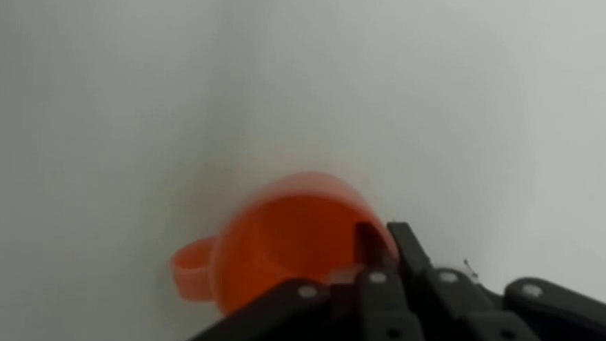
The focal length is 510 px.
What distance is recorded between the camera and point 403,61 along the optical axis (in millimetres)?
169

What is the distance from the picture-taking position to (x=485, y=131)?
179 mm

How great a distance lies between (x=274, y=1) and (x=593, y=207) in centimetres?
13.7

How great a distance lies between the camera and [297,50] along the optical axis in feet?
0.547

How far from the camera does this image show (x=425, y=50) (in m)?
0.168

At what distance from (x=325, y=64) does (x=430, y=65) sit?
1.37 inches

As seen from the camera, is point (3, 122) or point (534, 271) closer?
point (3, 122)

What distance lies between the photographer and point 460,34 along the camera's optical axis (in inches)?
6.57

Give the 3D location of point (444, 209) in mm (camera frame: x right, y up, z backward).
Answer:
(52, -15, -189)

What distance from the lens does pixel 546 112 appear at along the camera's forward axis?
6.96 inches

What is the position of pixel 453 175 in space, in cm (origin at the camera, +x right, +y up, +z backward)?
(5.4, -0.2, -18.4)

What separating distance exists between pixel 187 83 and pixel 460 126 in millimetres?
95

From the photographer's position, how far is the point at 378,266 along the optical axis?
0.445 feet

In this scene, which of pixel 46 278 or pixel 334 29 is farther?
pixel 46 278

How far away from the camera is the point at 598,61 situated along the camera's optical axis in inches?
6.74

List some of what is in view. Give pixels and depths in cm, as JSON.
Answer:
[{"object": "small red-orange cup", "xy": [286, 238], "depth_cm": 18.1}]

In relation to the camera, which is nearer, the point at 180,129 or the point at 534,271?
the point at 180,129
